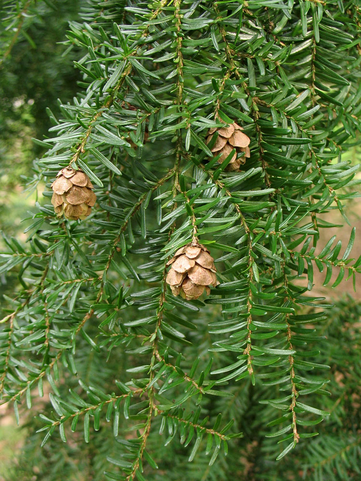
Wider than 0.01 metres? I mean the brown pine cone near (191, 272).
yes
